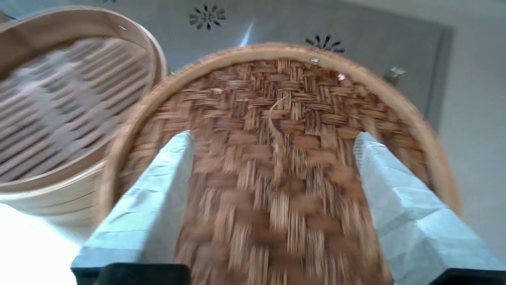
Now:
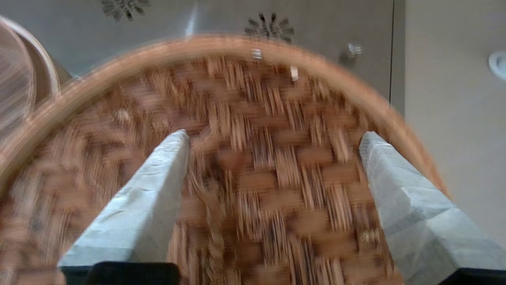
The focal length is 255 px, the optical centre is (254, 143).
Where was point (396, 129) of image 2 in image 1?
[417, 125]
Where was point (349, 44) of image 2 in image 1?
[394, 66]
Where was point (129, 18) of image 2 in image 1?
[208, 29]
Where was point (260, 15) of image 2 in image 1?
[316, 36]
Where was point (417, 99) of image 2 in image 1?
[453, 121]
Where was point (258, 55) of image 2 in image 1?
[315, 62]
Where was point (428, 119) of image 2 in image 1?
[462, 140]
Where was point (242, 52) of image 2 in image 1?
[304, 58]
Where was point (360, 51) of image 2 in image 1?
[402, 72]
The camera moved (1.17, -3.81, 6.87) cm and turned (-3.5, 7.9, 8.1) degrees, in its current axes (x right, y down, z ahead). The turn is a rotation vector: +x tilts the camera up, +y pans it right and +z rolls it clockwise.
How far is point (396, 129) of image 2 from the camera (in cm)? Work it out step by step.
Same point in image 1: (417, 125)
Lens distortion: small
Corrected for the turn = (417, 125) rotated by (3.5, -7.9, -8.1) degrees = (368, 92)
Parallax in y = 92 − 129 = -37 px
Pixels from centre = 92 − 143 = -51 px
Depth = (focal length × move down − pixels from centre × move ahead) / parallax = (255 × (-3.81) − (-51) × 6.87) / (-37) = (-971.55 − (-350.37)) / (-37) = -621.18 / (-37) = 16.8 cm
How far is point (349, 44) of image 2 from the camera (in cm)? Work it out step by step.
Same point in image 1: (394, 66)
Lens distortion: small
Corrected for the turn = (394, 66) rotated by (3.5, -7.9, -8.1) degrees = (341, 38)
Parallax in x = 341 − 349 = -8 px, too small to triangulate
Depth by eye ≈ 43.8 cm
